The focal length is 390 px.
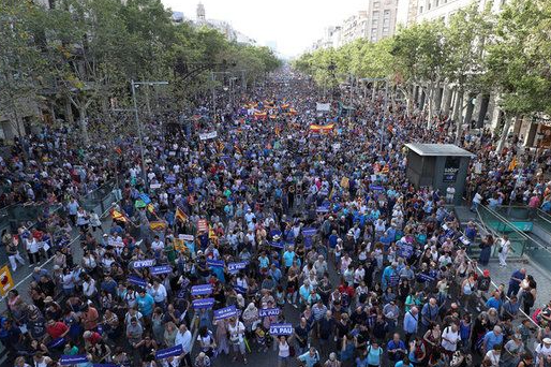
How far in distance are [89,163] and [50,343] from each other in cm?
1655

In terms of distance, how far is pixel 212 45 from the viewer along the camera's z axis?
5759cm

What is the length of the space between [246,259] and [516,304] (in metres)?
7.99

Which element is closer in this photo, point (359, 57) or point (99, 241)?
point (99, 241)

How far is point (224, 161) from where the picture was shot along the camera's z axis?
2381 centimetres

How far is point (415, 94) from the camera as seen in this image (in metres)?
69.6

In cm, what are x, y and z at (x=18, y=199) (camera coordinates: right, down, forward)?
(-1204, 71, 1885)

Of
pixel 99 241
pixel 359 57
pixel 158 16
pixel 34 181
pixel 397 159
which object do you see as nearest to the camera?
pixel 99 241

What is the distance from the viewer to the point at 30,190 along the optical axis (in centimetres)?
1891

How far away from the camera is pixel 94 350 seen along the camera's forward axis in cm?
899

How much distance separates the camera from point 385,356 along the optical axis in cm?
1012

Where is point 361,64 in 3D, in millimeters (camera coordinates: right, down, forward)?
(12373, -16932, 54436)

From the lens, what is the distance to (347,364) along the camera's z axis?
9798 mm

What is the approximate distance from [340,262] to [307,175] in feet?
27.5

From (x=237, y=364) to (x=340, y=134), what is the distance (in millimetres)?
25874

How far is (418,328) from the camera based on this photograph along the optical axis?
1101cm

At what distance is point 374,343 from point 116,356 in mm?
5654

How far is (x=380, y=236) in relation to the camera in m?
14.7

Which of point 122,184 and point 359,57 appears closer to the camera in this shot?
point 122,184

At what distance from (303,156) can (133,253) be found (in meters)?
15.4

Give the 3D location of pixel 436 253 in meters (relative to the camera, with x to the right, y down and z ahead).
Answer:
(5.41, 2.35, 12.84)

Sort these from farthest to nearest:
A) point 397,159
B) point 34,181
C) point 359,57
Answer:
point 359,57 → point 397,159 → point 34,181

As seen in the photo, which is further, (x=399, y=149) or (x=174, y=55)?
(x=174, y=55)
